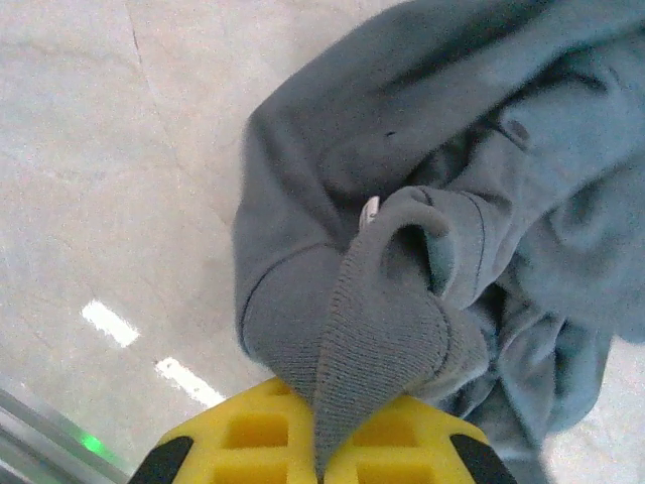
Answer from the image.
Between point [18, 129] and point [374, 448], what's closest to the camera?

Point [374, 448] is closest.

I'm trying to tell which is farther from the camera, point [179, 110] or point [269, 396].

That would be point [179, 110].

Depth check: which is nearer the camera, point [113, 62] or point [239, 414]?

It looks like point [239, 414] is nearer.

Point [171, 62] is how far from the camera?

It's about 219 millimeters away.

